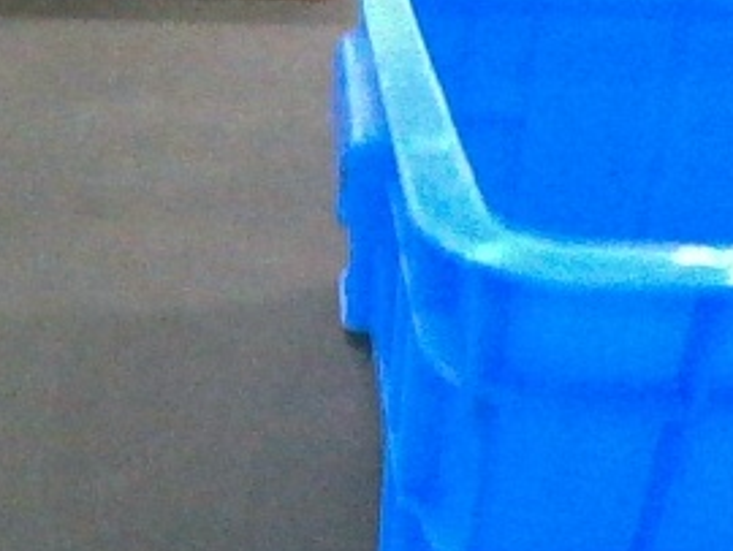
In this photo, of the spot at pixel (x=137, y=185) and the spot at pixel (x=348, y=327), the more distant one is the spot at pixel (x=137, y=185).
In the real scene, the spot at pixel (x=585, y=20) and the spot at pixel (x=137, y=185) are separated by 30.8 centimeters, point to point.
Going straight from the spot at pixel (x=23, y=33) to the spot at pixel (x=237, y=66) covers 22.5 centimeters.
Looking through the camera, the spot at pixel (x=23, y=33) is about 102.0 centimeters away.
The spot at pixel (x=663, y=226) lies at roughly 54.3 centimeters from the camera.
Of the spot at pixel (x=585, y=20) and the spot at pixel (x=237, y=66), the camera is closer to the spot at pixel (x=585, y=20).
The distance from the camera to the spot at pixel (x=88, y=90) is 86.9 centimeters.
A string stretched from the spot at pixel (x=88, y=90) to the spot at pixel (x=663, y=226) would measure 50.0 centimeters.
